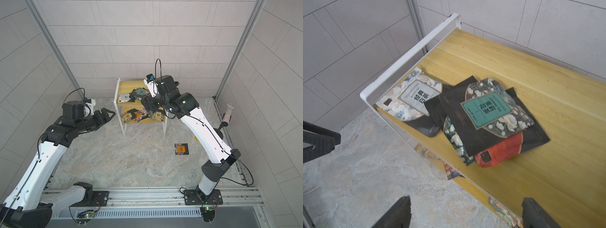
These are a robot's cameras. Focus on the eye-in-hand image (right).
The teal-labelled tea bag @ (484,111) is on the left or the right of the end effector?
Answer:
right
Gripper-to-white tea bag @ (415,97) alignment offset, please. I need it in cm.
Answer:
6.8 to the left and 2.1 up
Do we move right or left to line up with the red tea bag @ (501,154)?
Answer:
right
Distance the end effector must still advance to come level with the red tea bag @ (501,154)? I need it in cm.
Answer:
5.8
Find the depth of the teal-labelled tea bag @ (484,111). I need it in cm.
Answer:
17.0
